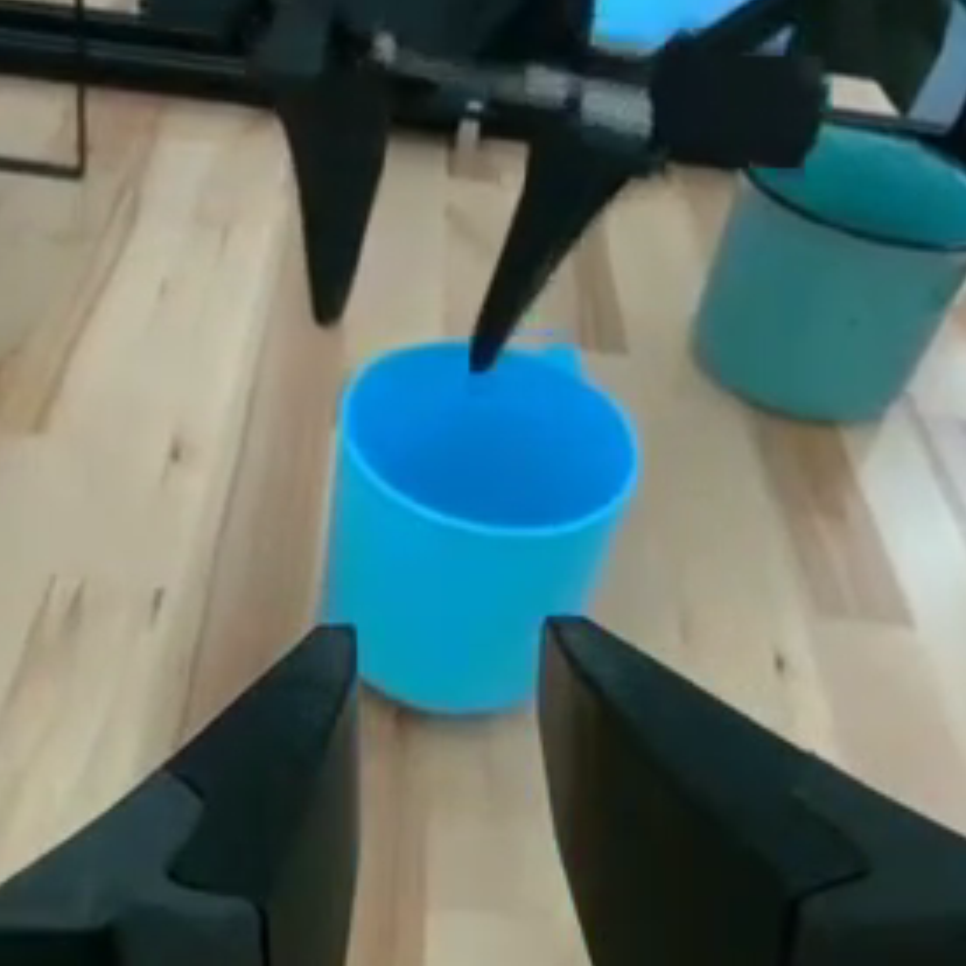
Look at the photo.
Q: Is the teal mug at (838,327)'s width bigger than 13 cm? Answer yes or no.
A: no
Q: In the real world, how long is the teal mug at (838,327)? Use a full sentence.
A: The maximum extent of the teal mug at (838,327) is roughly 13.5 cm.
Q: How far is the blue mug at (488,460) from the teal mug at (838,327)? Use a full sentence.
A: The teal mug at (838,327) lies at a distance from the blue mug at (488,460) of about 19.0 cm.
